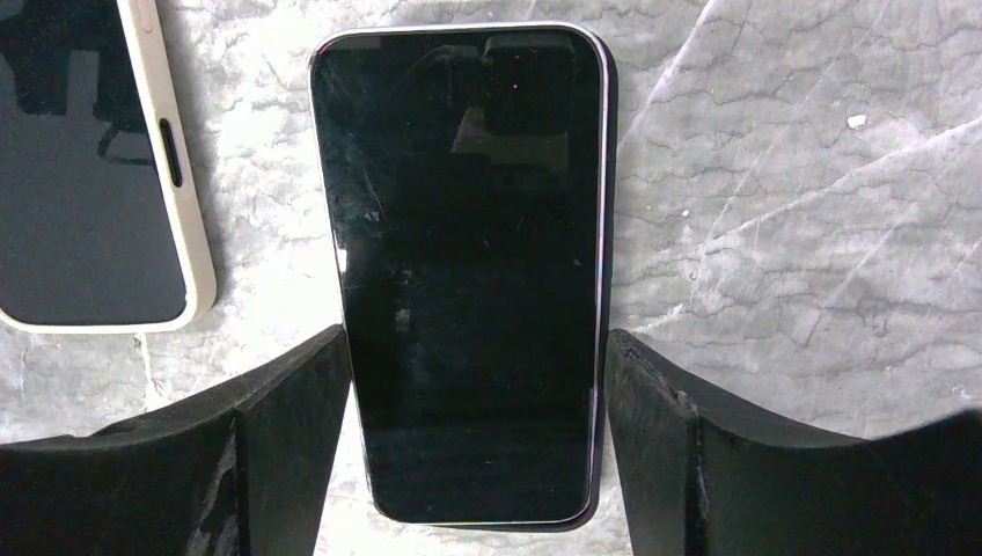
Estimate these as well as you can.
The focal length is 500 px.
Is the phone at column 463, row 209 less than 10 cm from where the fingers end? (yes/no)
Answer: yes
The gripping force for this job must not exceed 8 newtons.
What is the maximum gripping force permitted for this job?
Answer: The maximum permitted gripping force is 8 newtons.
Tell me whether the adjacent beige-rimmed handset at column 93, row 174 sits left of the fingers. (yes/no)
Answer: yes
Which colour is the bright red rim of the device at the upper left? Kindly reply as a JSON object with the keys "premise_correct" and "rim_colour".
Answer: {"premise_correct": false, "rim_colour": "beige"}
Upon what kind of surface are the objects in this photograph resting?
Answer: The objects are resting on a grey, marble-patterned surface with pale and dark veins.
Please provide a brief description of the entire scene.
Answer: A phone with a dark, reflective screen lies at the centre of a grey, marble-patterned surface, between two black gripper fingers. Part of a second device with a beige rim and a dark screen is visible at the upper left. A few small pale specks are scattered on the surface to the right.
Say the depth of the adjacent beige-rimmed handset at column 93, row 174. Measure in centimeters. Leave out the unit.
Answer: 14.5
